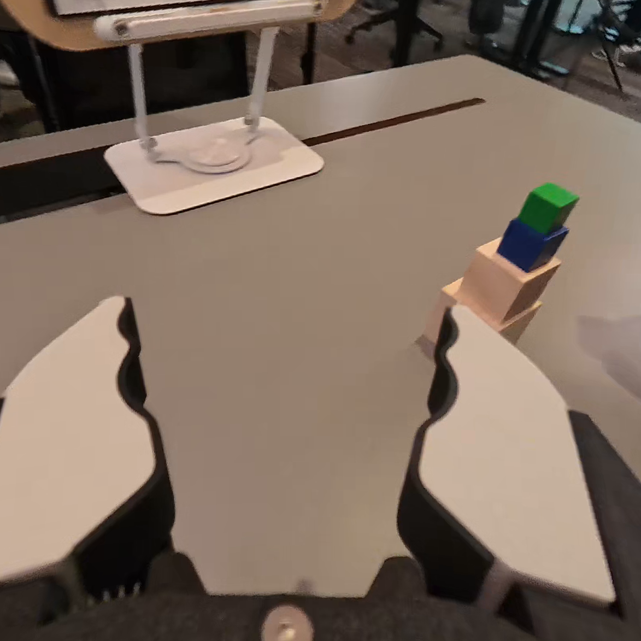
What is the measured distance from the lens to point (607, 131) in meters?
0.67

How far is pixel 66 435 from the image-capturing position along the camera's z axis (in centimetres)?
7.4

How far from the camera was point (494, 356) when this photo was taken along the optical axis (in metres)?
0.10

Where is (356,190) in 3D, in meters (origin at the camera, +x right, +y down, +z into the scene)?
(0.037, -0.146, 0.504)

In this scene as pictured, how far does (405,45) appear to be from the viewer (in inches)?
98.82

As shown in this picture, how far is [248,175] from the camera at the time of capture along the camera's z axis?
1.641 ft

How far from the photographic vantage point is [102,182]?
47.1cm

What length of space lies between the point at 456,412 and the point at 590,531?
0.03 meters

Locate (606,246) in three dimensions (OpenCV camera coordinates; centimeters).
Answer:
(28.8, -7.5, 47.2)

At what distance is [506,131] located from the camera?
2.117ft

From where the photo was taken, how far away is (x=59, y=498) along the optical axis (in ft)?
0.21

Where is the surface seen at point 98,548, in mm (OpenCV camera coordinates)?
(-32, 32, 59)

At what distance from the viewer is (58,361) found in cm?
9.1
